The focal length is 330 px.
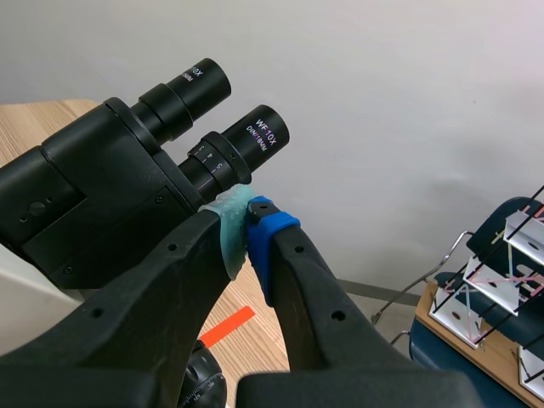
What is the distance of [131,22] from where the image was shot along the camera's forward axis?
901 mm

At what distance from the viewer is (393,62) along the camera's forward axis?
926 millimetres

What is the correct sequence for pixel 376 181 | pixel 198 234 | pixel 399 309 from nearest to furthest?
1. pixel 198 234
2. pixel 376 181
3. pixel 399 309

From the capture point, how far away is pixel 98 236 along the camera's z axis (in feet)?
0.478

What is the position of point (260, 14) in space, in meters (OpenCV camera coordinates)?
(-0.045, -0.499, 0.874)

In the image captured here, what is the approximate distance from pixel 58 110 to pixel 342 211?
0.956 metres

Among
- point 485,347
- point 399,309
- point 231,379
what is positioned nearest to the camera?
point 231,379

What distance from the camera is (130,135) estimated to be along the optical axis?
0.149 metres

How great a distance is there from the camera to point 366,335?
6.0 cm

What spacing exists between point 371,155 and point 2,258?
110.0 centimetres

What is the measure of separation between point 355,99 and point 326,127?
0.412ft

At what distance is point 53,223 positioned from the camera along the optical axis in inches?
5.47

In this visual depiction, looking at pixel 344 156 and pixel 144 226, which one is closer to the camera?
pixel 144 226

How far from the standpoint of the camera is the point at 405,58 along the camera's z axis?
916 millimetres

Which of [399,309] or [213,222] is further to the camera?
[399,309]

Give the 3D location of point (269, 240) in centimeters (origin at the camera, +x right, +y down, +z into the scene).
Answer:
(-0.3, 1.1, 10.0)

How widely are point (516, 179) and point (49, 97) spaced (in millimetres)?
1565

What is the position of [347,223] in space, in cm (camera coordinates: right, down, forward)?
(27.7, 8.7, 132.7)

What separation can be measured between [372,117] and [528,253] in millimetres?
555

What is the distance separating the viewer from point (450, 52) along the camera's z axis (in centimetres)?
89.5

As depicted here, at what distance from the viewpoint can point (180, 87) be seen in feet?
0.662

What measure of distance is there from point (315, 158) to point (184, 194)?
1020 millimetres

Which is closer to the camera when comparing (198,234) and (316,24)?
(198,234)
